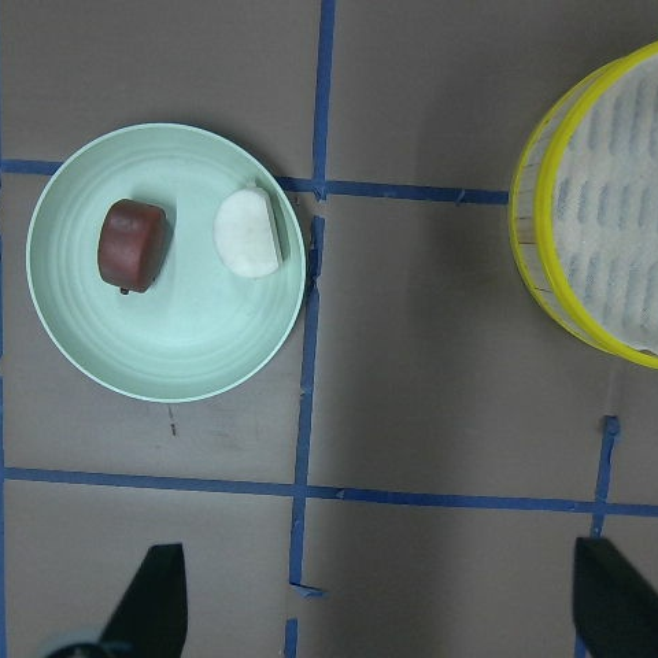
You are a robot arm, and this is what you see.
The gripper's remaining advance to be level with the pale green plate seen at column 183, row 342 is 329 mm.
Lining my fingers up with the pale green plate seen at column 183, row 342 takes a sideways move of 124 mm left.
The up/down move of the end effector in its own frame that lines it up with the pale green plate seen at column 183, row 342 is 12 mm up.
